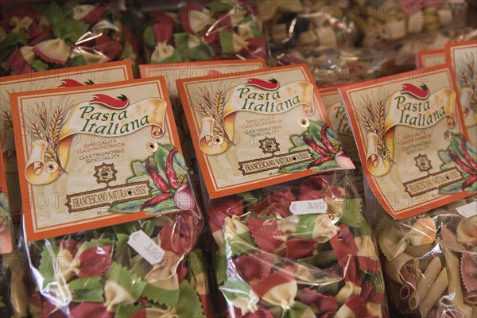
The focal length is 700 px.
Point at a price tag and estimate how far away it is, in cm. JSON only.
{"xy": [145, 247], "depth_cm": 50.4}
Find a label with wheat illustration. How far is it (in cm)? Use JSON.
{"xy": [98, 156], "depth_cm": 52.7}
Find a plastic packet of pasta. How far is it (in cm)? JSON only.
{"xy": [108, 204], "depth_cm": 50.9}
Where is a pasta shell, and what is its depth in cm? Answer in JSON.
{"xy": [390, 238], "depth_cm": 56.8}
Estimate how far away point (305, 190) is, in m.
0.55
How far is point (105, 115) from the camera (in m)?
0.54
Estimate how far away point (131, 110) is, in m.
0.55
